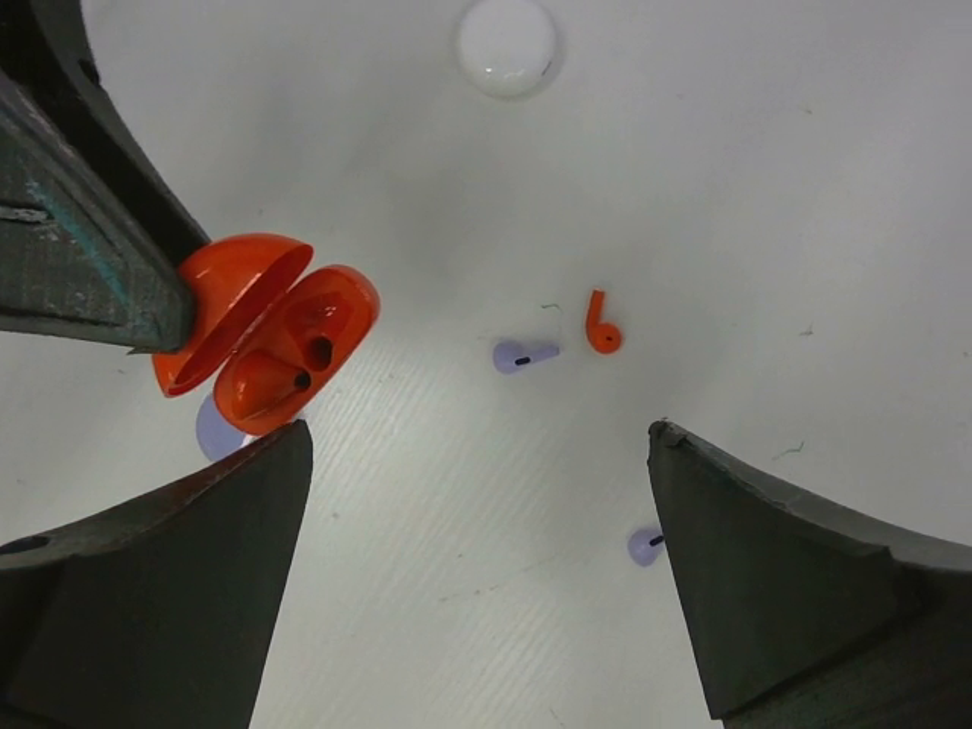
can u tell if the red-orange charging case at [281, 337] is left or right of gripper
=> left
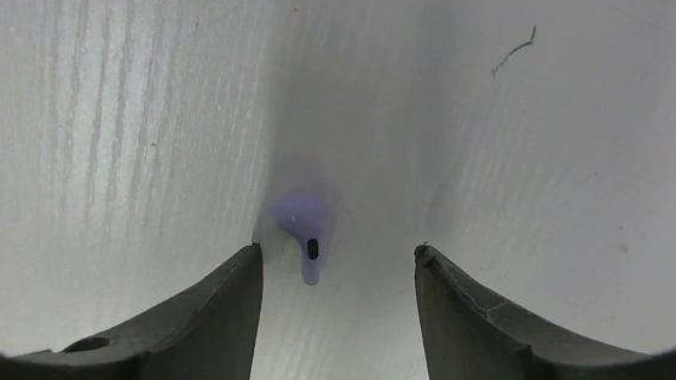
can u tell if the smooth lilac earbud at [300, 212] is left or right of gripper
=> left
